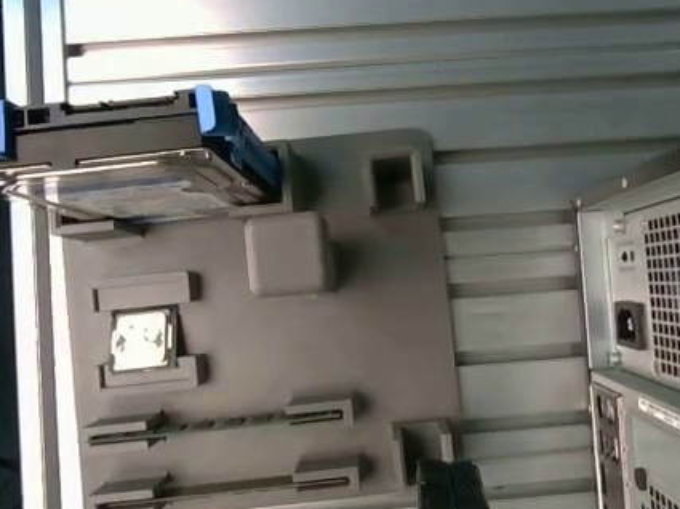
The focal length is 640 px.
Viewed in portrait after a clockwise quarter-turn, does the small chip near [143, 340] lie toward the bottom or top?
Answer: top
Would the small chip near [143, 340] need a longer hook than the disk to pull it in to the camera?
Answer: yes
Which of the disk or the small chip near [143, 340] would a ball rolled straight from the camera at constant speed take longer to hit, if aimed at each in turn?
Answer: the small chip
